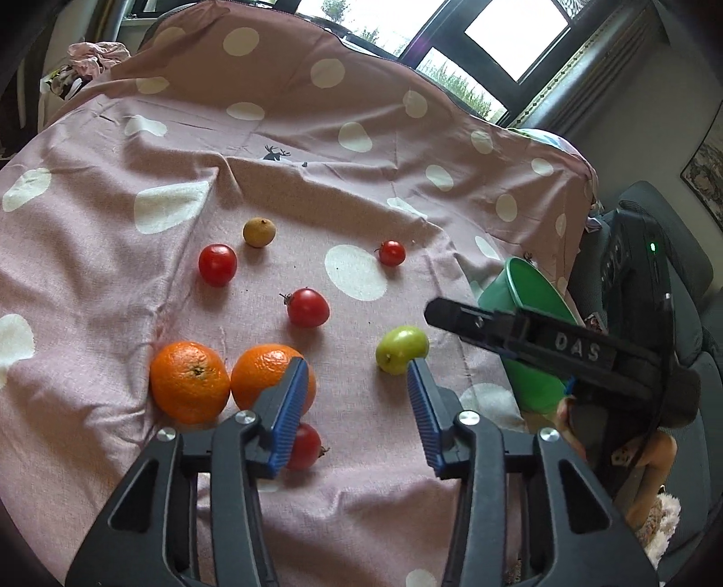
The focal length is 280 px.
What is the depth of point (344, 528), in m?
0.10
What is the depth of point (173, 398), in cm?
9.8
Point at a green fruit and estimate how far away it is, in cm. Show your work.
Position in the image: (401, 350)
Endpoints: (378, 366), (423, 331)
Apparent size = √((423 - 378)² + (366 - 331)²) = 57 px
Actual size ≈ 4.3 cm
Depth = focal length × actual size / apparent size = 280 × 4.3 / 57 = 21.1 cm
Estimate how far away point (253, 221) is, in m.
0.21
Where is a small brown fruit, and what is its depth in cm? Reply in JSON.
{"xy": [260, 232], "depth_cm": 20.7}
